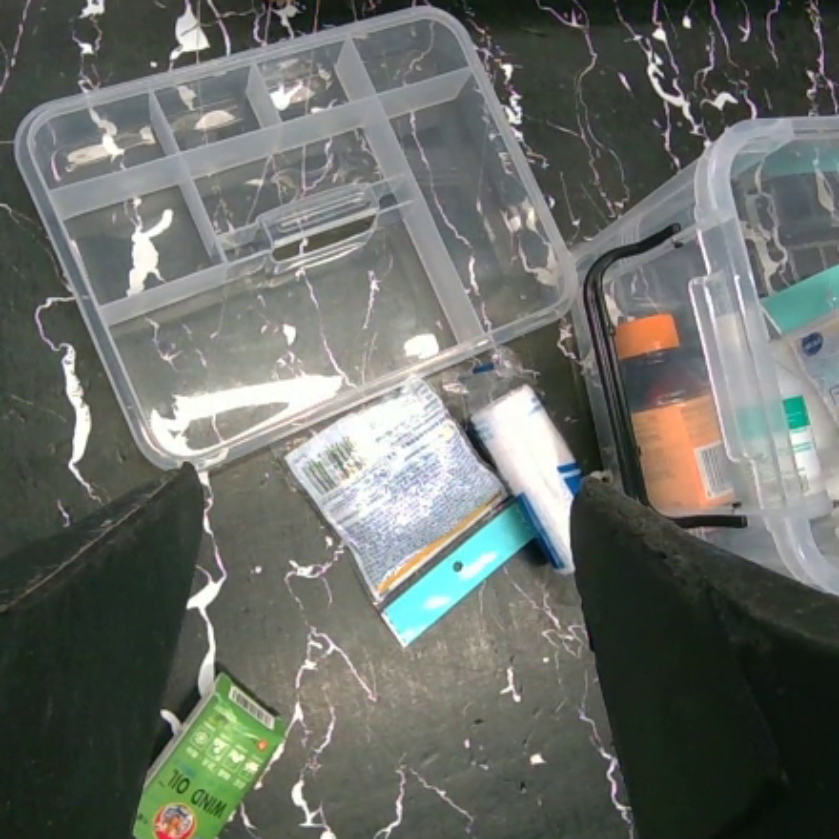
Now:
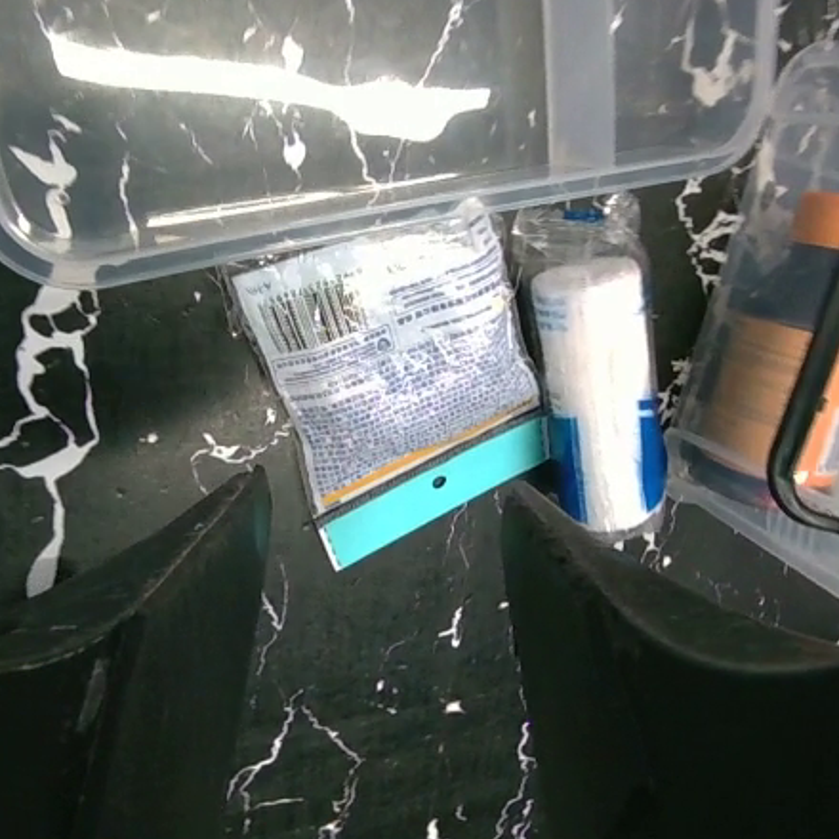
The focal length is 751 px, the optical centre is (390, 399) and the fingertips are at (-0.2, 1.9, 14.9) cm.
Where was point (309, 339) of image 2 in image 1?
[336, 480]
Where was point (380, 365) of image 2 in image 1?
[385, 486]
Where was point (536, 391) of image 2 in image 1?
[501, 485]
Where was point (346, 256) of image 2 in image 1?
[344, 426]
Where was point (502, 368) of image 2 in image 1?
[466, 472]
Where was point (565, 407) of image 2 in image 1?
[515, 487]
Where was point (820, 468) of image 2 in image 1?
[709, 492]
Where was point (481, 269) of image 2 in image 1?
[429, 412]
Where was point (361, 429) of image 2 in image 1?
[385, 532]
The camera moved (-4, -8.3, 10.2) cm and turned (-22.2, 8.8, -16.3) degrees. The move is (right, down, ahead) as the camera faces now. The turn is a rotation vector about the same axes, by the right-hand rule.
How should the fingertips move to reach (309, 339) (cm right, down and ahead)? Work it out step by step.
In image 1: (336, 480)
Lens distortion: small
Corrected for the turn = (336, 480) rotated by (22.2, -8.8, 16.3) degrees = (235, 147)
Parallax in y = 147 - 339 = -192 px
Pixels from centre = 147 - 399 = -252 px
Depth = (focal length · move down - pixels from centre · move ahead) / parallax = (751 · (-8.3) - (-252) · 10.2) / (-192) = (-6233.3 - (-2570.4)) / (-192) = -3662.9 / (-192) = 19.1 cm
Right of the camera = (x - centre x) · depth / focal length = (309 - 390) · 19.1 / 751 = -2.1 cm
Down from the camera = (y - centre y) · depth / focal length = (339 - 399) · 19.1 / 751 = -1.5 cm
Offset = (right, down, depth) - fingertips = (-2.1, -1.5, 19.1) - (-0.2, 1.9, 14.9) = (-1.9, -3.4, 4.2) cm
Is that point where the fingertips would close? no
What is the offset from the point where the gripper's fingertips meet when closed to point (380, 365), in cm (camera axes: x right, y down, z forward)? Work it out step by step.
In image 1: (385, 486)
Lens distortion: small
Corrected for the turn = (385, 486) rotated by (22.2, -8.8, 16.3) degrees = (284, 170)
Parallax in y = 170 - 365 = -195 px
Pixels from centre = 170 - 399 = -229 px
Depth = (focal length · move down - pixels from centre · move ahead) / parallax = (751 · (-8.3) - (-229) · 10.2) / (-195) = (-6233.3 - (-2335.8)) / (-195) = -3897.5 / (-195) = 20.0 cm
Right of the camera = (x - centre x) · depth / focal length = (380 - 390) · 20.0 / 751 = -0.3 cm
Down from the camera = (y - centre y) · depth / focal length = (365 - 399) · 20.0 / 751 = -0.9 cm
Offset = (right, down, depth) - fingertips = (-0.3, -0.9, 20.0) - (-0.2, 1.9, 14.9) = (-0.1, -2.8, 5.1) cm
Is that point where the fingertips would close? no
